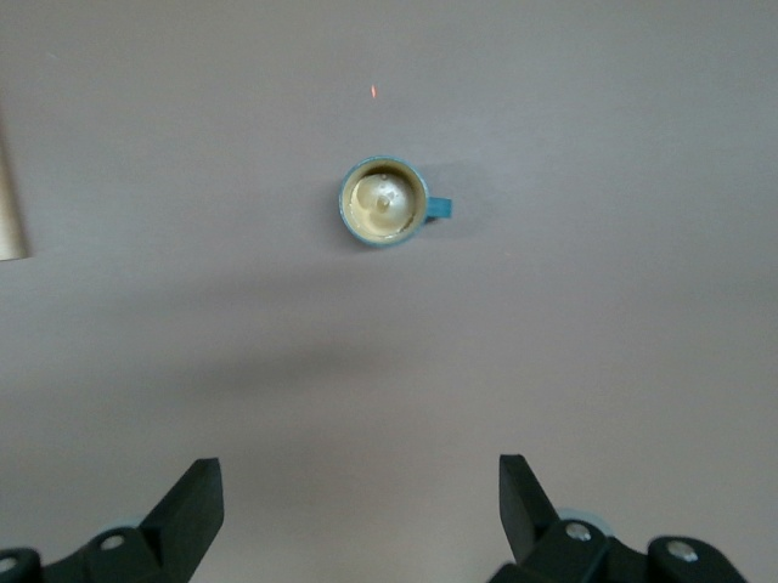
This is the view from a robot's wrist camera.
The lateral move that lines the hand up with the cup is 9 mm right.
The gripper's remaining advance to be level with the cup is 373 mm.
